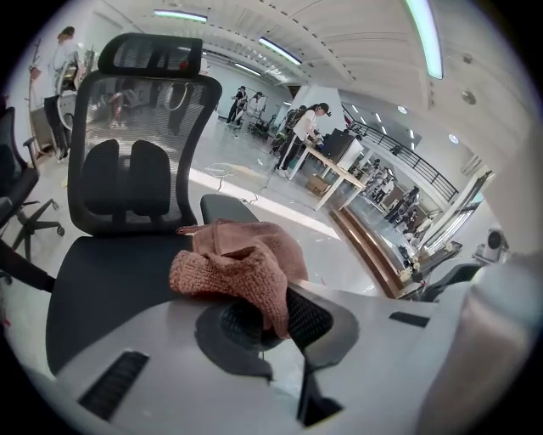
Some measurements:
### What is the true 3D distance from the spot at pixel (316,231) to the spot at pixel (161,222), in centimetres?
162.5 centimetres

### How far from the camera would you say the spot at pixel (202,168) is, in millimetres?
1533 millimetres

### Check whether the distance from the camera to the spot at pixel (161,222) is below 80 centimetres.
yes

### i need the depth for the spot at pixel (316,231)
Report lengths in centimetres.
164.9 centimetres

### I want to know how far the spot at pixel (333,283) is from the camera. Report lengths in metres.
1.143 metres

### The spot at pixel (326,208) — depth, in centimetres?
232.8 centimetres

